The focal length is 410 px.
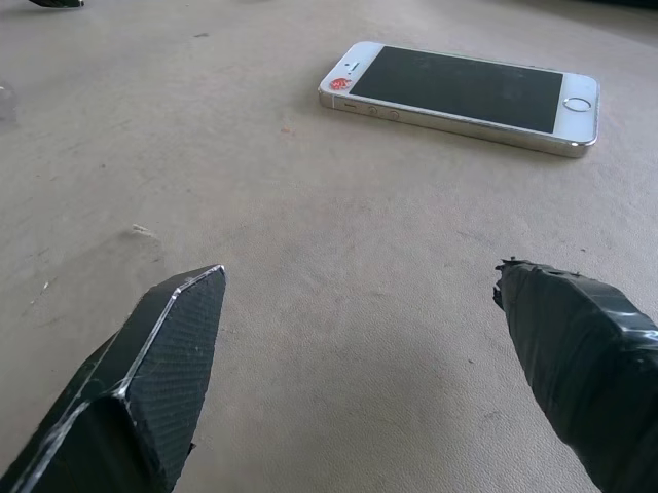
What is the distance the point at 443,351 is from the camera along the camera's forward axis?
115 millimetres

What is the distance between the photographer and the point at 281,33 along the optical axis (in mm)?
264

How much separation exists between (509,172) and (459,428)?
0.353 ft

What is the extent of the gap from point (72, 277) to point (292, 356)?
0.088m

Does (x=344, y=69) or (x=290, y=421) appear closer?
(x=290, y=421)

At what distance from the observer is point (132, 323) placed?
68mm

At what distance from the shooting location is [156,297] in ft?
0.244

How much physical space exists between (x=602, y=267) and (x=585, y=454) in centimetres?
8.3

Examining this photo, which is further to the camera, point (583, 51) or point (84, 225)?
point (583, 51)

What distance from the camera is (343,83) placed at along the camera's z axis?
204 millimetres

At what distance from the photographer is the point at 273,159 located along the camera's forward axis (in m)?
0.182

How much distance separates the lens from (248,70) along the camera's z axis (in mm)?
235

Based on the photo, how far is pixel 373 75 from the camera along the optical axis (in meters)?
0.208

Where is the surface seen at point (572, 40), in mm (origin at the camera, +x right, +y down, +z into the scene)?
(143, -118, 230)

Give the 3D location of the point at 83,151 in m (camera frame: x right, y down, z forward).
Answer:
(-0.116, -0.046, 0.195)

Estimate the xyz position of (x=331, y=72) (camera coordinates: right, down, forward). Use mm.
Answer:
(5, -90, 211)

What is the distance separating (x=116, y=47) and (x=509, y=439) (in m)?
0.305

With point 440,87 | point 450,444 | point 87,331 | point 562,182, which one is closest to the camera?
point 450,444

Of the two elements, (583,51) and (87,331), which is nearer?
(87,331)

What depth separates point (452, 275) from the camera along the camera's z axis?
0.434 feet

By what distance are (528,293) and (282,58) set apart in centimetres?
21.0

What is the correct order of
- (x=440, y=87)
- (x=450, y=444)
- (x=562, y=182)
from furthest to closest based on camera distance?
1. (x=440, y=87)
2. (x=562, y=182)
3. (x=450, y=444)

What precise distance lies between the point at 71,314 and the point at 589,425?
0.478 ft
